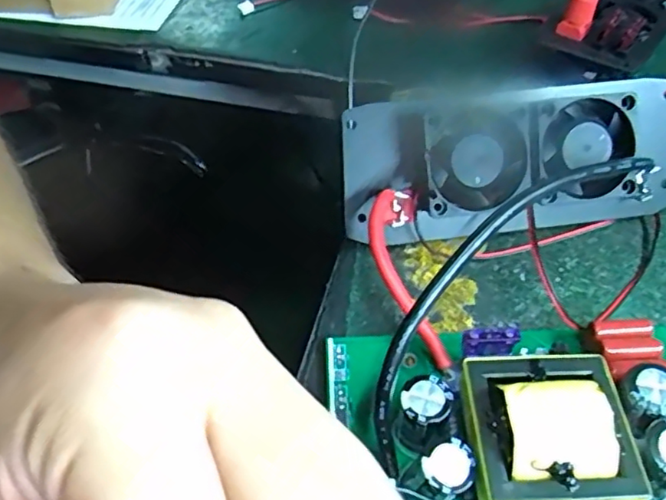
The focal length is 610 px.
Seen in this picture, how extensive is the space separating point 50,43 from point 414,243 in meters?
0.282

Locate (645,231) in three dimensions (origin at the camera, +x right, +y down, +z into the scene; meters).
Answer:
(0.135, -0.008, 0.261)

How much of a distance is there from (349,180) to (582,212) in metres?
0.096

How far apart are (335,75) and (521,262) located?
16.2 centimetres

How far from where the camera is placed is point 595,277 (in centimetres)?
24.8

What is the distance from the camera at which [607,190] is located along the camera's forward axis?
0.777 feet

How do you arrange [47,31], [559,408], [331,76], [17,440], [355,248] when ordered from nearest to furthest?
[17,440] < [559,408] < [355,248] < [331,76] < [47,31]

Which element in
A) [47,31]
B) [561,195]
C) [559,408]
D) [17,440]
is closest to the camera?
[17,440]

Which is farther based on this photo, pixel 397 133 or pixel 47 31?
pixel 47 31

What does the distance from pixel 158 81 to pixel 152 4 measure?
4.9 centimetres

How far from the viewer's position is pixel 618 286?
0.803 feet

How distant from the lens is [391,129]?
237 mm

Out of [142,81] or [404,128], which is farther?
[142,81]

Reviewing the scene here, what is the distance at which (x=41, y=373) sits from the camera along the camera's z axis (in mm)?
99

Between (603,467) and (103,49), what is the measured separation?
0.357m

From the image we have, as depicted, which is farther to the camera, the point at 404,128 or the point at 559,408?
the point at 404,128

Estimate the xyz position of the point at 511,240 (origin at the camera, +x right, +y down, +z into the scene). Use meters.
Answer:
(0.077, -0.004, 0.262)

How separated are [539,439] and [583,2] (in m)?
0.242

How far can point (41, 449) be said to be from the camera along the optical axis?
0.314 ft

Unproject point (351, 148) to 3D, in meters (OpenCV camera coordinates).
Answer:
(0.007, -0.040, 0.243)

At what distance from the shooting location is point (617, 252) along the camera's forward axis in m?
0.255

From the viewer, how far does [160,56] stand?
37.2 cm

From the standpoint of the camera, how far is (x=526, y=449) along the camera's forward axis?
0.168 m
